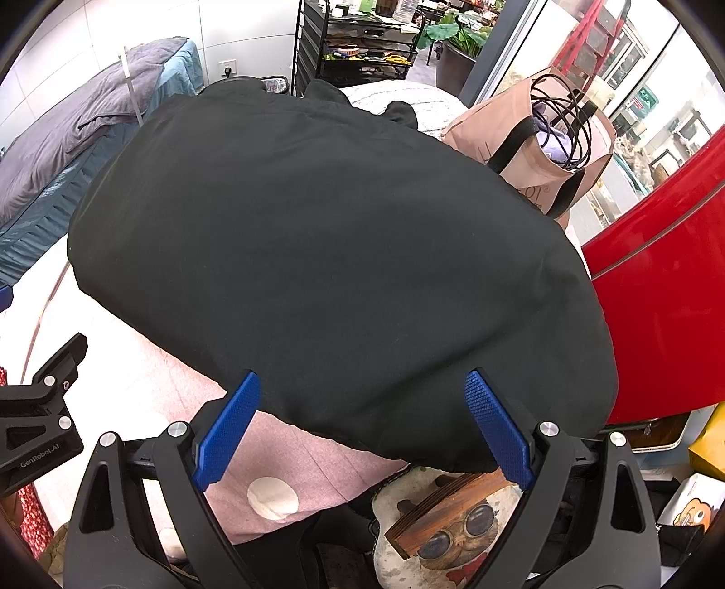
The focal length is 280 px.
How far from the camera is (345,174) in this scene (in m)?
0.188

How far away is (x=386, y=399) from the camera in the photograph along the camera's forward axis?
0.160 meters

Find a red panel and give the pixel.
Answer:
[670,290]

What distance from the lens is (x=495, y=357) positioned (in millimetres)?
166

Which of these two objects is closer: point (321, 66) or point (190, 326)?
point (190, 326)

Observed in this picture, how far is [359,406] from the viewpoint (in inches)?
6.27

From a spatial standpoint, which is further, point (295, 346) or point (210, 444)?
point (295, 346)

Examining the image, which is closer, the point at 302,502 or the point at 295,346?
the point at 295,346

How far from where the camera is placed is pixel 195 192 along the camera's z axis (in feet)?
0.599

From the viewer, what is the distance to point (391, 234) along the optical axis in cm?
17.4

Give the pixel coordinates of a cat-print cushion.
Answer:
[448, 534]

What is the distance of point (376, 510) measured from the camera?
0.383 metres

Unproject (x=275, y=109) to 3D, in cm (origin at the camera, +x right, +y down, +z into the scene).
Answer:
(-9.2, -19.7, 24.0)

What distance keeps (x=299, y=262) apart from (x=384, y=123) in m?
0.203

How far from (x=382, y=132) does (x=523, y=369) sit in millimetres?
247

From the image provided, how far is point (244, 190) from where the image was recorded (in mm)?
182

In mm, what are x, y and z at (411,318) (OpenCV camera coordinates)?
(30, 15, 166)

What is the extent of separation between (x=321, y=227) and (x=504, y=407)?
0.145 m

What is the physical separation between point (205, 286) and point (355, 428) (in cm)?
13.6
